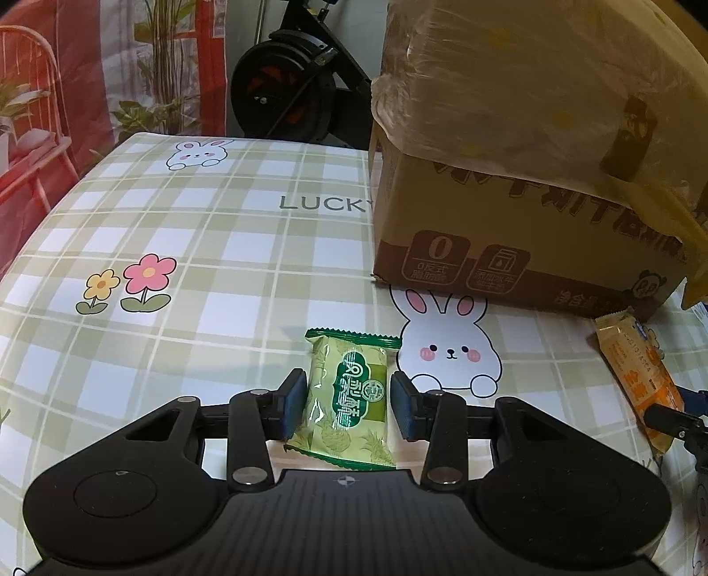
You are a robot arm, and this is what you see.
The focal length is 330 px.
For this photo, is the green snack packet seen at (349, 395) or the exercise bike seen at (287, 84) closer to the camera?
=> The green snack packet
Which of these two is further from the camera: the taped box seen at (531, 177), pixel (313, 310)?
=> Pixel (313, 310)
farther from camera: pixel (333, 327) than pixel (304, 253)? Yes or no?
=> No
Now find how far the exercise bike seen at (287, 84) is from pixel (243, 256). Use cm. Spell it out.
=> One hundred one centimetres
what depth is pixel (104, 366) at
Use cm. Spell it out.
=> Fifteen centimetres
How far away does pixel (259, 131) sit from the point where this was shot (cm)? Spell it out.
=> One hundred thirteen centimetres
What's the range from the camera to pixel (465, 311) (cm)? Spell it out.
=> Twenty-two centimetres
